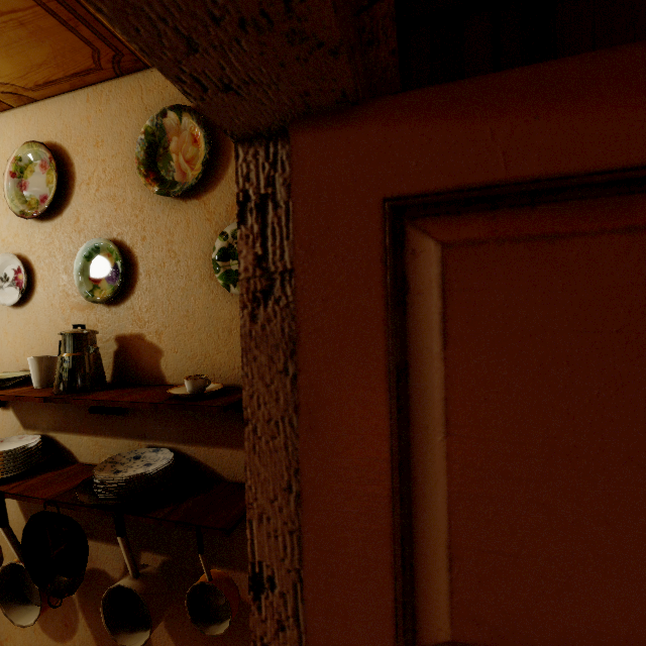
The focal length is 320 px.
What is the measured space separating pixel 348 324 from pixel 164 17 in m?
0.40

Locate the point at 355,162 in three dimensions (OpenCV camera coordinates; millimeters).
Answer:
(48, -235, 472)

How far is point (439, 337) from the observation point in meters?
0.45

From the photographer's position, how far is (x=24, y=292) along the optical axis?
164cm

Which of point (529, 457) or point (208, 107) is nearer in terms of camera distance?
point (529, 457)

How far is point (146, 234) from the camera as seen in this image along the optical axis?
4.68ft

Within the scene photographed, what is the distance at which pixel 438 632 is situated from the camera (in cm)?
46

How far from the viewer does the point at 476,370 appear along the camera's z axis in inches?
17.0

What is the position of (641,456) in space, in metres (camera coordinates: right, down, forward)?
(0.38, 0.16, 0.39)

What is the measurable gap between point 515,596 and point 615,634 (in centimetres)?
11

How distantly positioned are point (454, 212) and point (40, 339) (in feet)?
6.52

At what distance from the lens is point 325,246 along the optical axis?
1.60 feet

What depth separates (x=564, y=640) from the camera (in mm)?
411

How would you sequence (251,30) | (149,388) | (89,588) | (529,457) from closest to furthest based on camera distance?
(251,30) → (529,457) → (149,388) → (89,588)

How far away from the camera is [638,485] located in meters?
0.39

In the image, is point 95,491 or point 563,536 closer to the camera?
point 563,536

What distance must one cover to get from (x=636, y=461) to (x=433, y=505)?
248mm

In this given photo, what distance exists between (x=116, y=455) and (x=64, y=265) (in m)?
0.94

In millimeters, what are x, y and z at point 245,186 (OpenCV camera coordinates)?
(-133, -236, 558)

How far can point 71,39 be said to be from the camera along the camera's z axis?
1256 millimetres

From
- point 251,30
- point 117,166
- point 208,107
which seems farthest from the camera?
point 117,166

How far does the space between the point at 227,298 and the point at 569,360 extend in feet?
3.81

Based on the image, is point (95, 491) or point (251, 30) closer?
point (251, 30)
